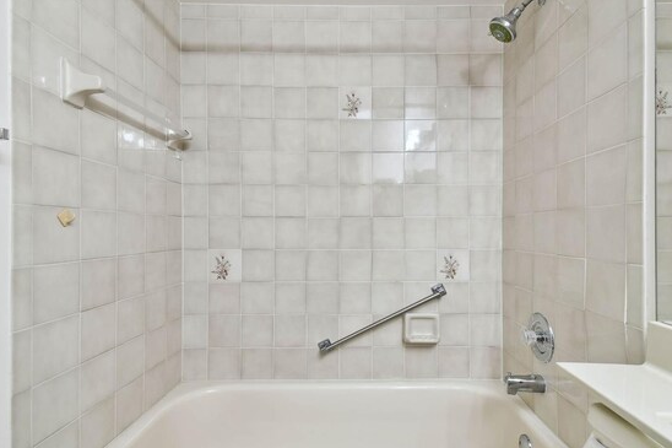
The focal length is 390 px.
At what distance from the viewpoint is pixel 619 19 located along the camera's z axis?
949mm

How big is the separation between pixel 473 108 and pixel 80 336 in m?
1.73

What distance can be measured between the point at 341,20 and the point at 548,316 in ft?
5.03

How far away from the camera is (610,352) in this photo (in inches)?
38.7

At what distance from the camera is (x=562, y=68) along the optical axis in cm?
122

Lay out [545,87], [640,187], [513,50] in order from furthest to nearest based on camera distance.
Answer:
[513,50], [545,87], [640,187]

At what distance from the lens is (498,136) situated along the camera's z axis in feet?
5.78

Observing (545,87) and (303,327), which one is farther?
(303,327)

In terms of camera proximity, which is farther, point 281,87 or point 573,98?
point 281,87

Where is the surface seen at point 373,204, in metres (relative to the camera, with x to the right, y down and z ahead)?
(0.18, -0.09, 1.78)

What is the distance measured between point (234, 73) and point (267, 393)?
1.46 meters

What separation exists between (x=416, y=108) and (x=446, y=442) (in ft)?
4.92

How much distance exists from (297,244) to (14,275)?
1039 millimetres

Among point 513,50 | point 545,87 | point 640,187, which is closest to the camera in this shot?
point 640,187

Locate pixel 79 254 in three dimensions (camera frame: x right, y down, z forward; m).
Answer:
(-0.73, 0.09, 1.15)

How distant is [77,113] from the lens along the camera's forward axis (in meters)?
1.15

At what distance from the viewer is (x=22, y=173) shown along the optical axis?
957 millimetres

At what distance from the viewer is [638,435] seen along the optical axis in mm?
636

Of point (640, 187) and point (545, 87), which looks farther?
point (545, 87)

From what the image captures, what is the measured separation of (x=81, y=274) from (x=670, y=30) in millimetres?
1626

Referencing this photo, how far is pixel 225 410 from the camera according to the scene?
1.74 m

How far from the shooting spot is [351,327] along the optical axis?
1.79 m

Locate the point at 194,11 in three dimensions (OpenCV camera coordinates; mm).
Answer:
(-654, -987, 1823)
